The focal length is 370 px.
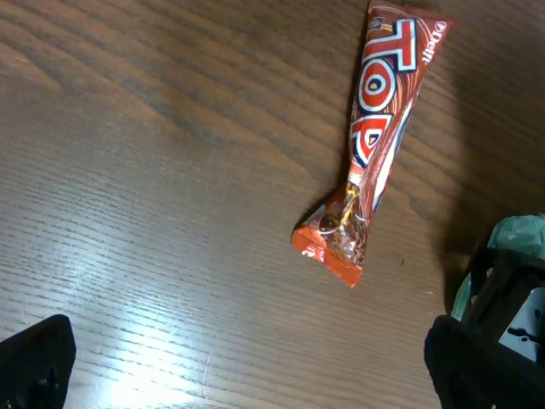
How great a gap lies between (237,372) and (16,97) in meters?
0.233

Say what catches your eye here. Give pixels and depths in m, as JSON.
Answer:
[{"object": "candy bar", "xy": [377, 125], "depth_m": 0.222}]

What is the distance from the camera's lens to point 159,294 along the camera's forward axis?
0.245 m

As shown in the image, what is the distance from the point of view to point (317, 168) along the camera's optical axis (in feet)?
0.833

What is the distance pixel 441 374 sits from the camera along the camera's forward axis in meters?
0.091

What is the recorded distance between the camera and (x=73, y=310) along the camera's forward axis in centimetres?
23.3

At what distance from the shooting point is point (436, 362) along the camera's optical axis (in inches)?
3.64

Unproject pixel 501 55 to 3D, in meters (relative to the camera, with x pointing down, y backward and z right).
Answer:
(-0.106, -0.270, 0.162)

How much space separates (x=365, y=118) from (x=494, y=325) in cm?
13.6

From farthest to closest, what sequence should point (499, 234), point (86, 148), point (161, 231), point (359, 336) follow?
point (359, 336), point (499, 234), point (161, 231), point (86, 148)

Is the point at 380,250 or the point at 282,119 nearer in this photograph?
the point at 282,119

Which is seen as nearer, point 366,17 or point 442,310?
point 366,17

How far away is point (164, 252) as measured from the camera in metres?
0.240

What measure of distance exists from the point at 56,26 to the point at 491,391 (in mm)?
249

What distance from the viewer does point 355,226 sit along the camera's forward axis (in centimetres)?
23.4

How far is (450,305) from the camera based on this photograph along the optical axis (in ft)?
0.999

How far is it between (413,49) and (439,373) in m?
0.187

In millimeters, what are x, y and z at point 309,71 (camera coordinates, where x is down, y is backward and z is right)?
(-86, -239, 23)
